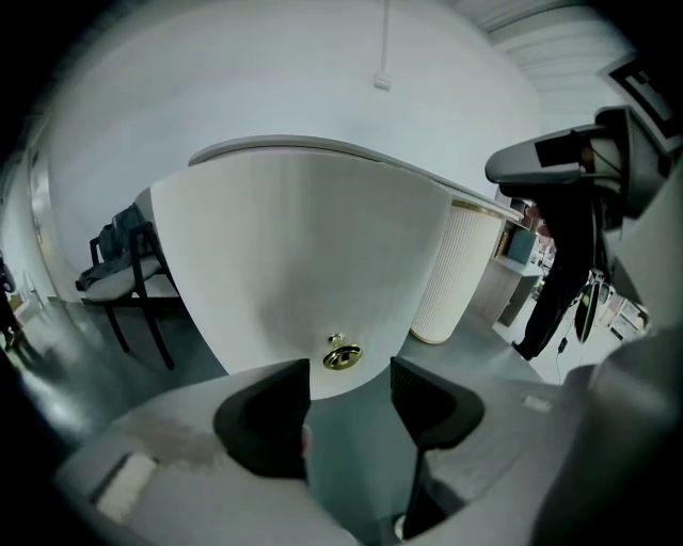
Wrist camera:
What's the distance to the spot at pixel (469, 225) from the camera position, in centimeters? 50.8 centimeters
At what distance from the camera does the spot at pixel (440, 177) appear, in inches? 11.8 inches
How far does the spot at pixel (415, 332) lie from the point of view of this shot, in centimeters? 82.2 centimeters
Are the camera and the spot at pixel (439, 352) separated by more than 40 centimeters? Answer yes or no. Yes
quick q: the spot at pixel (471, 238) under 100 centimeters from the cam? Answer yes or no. Yes
